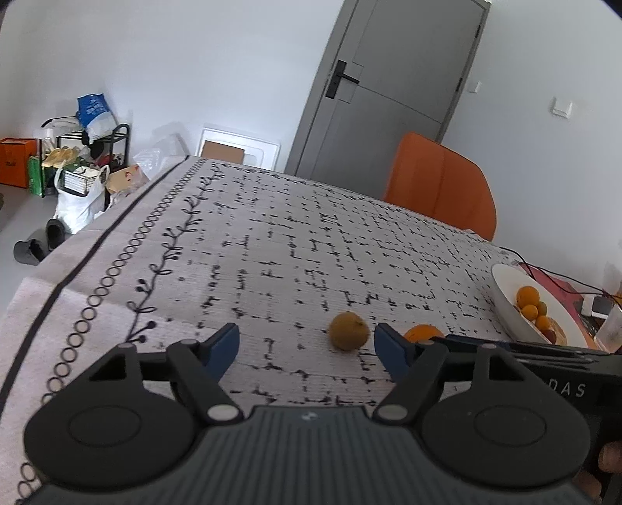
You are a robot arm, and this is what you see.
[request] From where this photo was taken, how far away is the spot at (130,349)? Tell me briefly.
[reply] The distance between the lens and the spot at (130,349) is 8.4 cm.
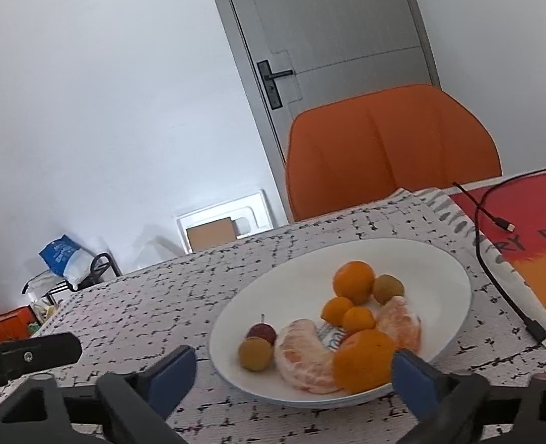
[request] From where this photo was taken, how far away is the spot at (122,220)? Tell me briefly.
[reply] The distance between the lens and the spot at (122,220) is 192.8 cm.
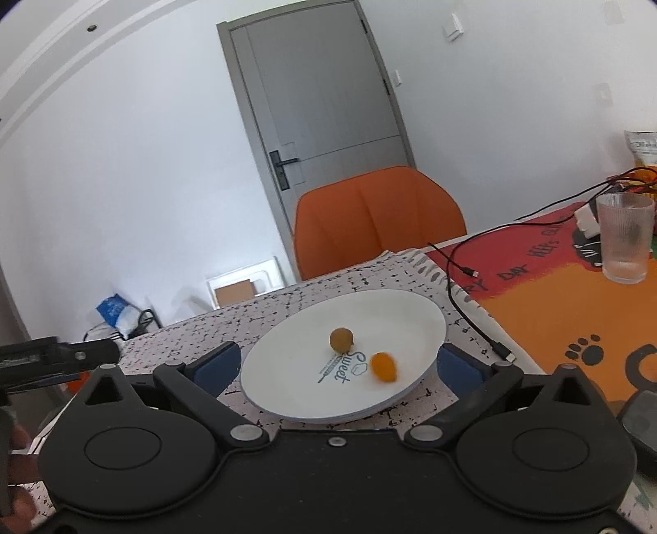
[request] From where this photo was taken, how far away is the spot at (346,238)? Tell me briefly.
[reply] The distance between the lens and the spot at (346,238) is 81.9 cm.
